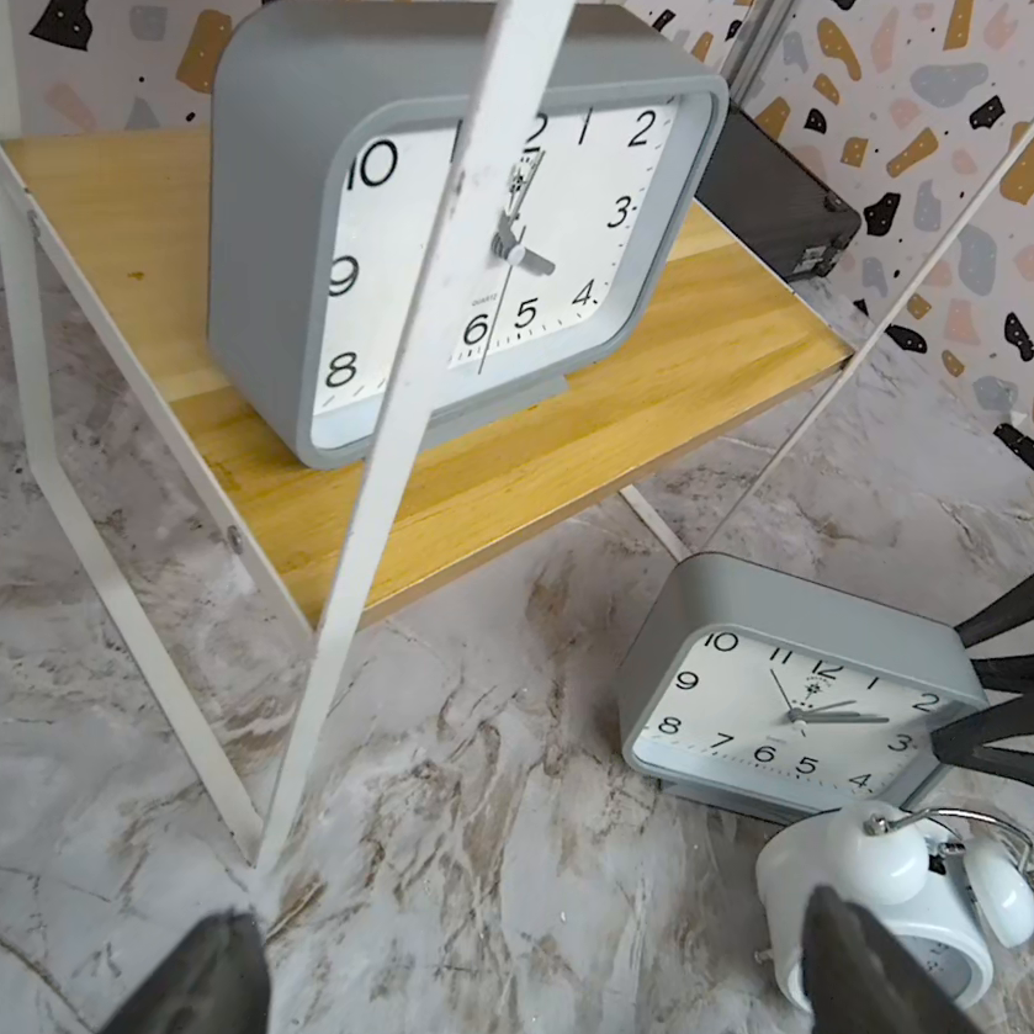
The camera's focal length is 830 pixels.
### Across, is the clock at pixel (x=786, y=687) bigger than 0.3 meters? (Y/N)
N

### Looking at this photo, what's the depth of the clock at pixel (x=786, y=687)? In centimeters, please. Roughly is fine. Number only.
35

